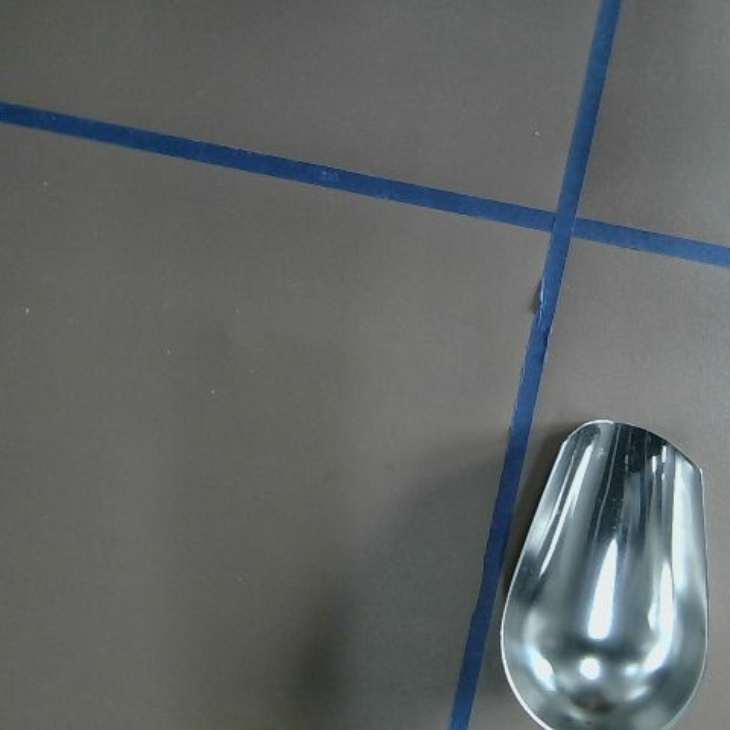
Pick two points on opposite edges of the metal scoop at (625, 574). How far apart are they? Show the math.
Physical span ~ 9.4 cm
Endpoints: (514, 574), (704, 574)
Span in pixels = 704 - 514 = 190 px
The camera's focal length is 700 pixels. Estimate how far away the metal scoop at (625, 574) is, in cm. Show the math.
Distance = focal length * physical span / span in pixels = 700 * 9.4 / 190 = 34.6 cm
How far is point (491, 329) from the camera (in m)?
0.356
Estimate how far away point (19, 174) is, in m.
0.349
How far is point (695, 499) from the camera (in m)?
0.351
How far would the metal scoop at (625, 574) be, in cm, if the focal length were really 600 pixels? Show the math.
Distance = focal length * physical span / span in pixels = 600 * 9.4 / 190 = 29.7 cm
